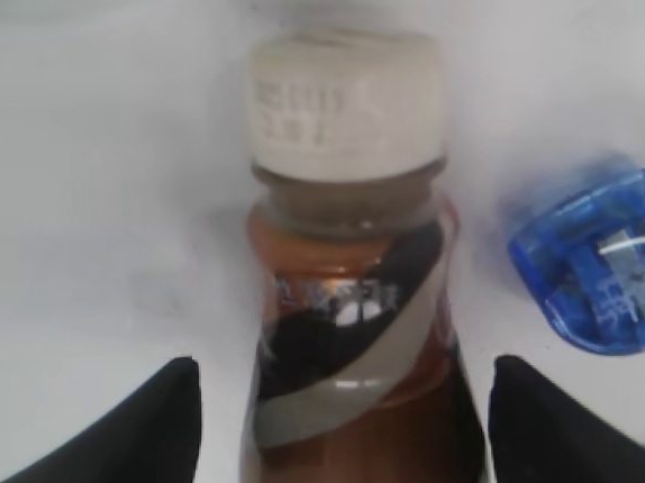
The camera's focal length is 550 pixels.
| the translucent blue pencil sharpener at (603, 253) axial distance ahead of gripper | 0.7 centimetres. |
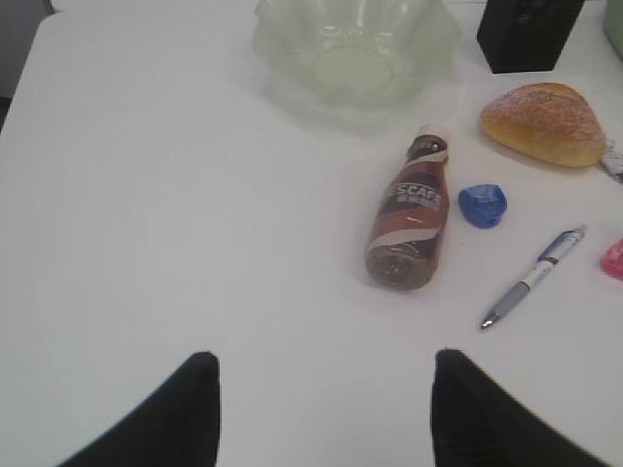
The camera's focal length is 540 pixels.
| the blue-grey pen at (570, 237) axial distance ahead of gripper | 34.6 centimetres. |
